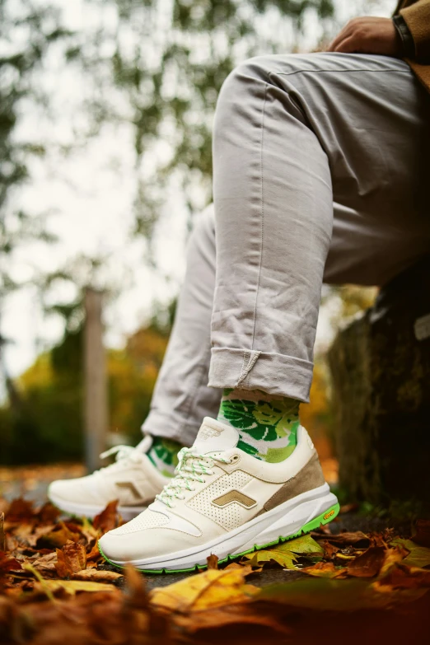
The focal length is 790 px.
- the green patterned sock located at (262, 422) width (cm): 8.0
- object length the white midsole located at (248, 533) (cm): 27.4
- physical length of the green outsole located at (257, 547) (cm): 29.3
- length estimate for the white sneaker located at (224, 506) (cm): 27.5
